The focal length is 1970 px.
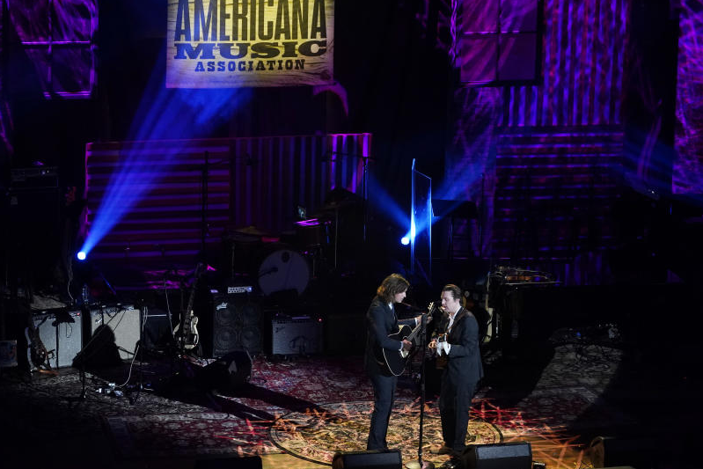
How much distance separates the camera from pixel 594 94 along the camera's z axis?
2975cm

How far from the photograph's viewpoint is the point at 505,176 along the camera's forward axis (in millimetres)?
29654

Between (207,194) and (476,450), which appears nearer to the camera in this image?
(476,450)

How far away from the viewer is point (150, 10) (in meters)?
28.3

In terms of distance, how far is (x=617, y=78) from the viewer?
97.6 feet

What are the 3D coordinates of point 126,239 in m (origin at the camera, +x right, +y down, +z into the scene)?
(-3.29, 0.08, 28.88)

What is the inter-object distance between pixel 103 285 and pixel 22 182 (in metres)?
2.61

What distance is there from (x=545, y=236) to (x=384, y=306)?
43.7 ft

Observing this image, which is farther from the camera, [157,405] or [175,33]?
[175,33]

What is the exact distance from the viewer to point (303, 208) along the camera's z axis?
2774 cm

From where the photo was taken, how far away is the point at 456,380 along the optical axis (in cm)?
1719

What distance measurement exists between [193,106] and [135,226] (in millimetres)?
1951

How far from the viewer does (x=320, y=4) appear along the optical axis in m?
28.2

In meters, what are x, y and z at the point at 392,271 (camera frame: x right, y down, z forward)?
(0.59, 0.52, 27.97)

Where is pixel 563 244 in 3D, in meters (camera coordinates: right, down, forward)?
(3.23, 0.15, 30.09)

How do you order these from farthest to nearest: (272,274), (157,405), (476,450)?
1. (272,274)
2. (157,405)
3. (476,450)

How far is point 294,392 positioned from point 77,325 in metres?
3.20

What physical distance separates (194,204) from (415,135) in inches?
136

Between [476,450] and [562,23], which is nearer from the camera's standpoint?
[476,450]

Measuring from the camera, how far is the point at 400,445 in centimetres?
1820

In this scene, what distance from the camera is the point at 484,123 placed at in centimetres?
2937

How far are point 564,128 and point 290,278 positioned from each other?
20.0 ft

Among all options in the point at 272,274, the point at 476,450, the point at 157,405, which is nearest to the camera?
the point at 476,450
